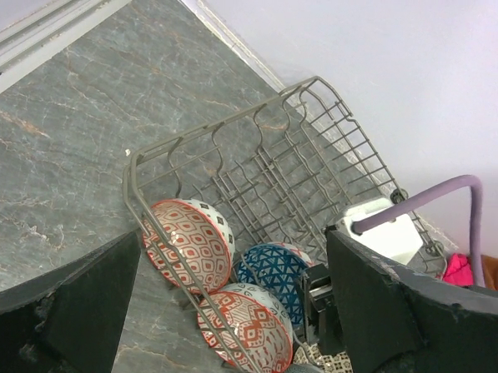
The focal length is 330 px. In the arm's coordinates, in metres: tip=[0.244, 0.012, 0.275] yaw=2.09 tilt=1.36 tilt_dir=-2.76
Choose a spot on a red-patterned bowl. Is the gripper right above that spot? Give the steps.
Red-patterned bowl: pixel (200, 241)
Spot straight below the gripper: (99, 303)
Offset right in the picture ≈ 0.075 m
Offset up in the picture ≈ 0.059 m
Picture right, in the arm's axes = (cos(yaw), sin(yaw)) = (cos(2.09), sin(2.09)) = (-0.496, 0.868)
Picture up, in the arm's axes = (-sin(yaw), cos(yaw)) = (-0.868, -0.496)
Move = offset right · picture right + offset up · picture up = 0.075 · (-0.496, 0.868) + 0.059 · (-0.868, -0.496) = (-0.088, 0.036) m
New position = tip + move = (0.244, 0.012) + (-0.088, 0.036) = (0.156, 0.048) m
Distance to move = √((-0.088)² + 0.036²) = 0.095 m
Lined up (within 0.02 m)? 0.095 ≥ 0.02, so no
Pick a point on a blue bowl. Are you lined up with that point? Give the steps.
Blue bowl: pixel (278, 262)
Spot straight below the gripper: (99, 303)
Offset right in the picture ≈ 0.183 m
Offset up in the picture ≈ 0.051 m
Picture right, in the arm's axes = (cos(yaw), sin(yaw)) = (cos(2.09), sin(2.09)) = (-0.496, 0.868)
Picture up, in the arm's axes = (-sin(yaw), cos(yaw)) = (-0.868, -0.496)
Move = offset right · picture right + offset up · picture up = 0.183 · (-0.496, 0.868) + 0.051 · (-0.868, -0.496) = (-0.135, 0.134) m
New position = tip + move = (0.244, 0.012) + (-0.135, 0.134) = (0.109, 0.146) m
Distance to move = √((-0.135)² + 0.134²) = 0.190 m
Lined up (within 0.02 m)? 0.190 ≥ 0.02, so no
